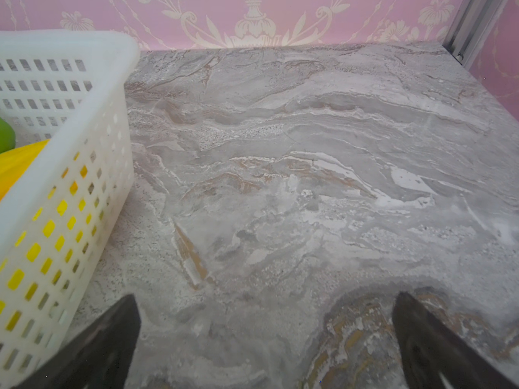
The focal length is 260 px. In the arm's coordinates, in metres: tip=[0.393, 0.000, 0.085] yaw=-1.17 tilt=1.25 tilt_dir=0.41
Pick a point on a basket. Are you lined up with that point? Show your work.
Basket: at (53, 215)
Where the gripper would land if lowered straight down: (265, 352)
Error right in the image: about -0.096 m
Error up in the image: about 0.037 m
Image right, in the arm's axes = (cos(yaw), sin(yaw)) = (cos(-1.17), sin(-1.17)) = (0.390, -0.921)
Image up, in the arm's axes = (-sin(yaw), cos(yaw)) = (0.921, 0.390)
Move = error right * image right + error up * image up = -0.096 * (0.390, -0.921) + 0.037 * (0.921, 0.390) = (-0.003, 0.103) m
Target = tip + move = (0.393, 0.000) + (-0.003, 0.103) = (0.390, 0.103) m
Length of the move = sqrt((-0.003)^2 + 0.103^2) = 0.103 m
Lined up (within 0.02 m)? 0.103 >= 0.02, so no
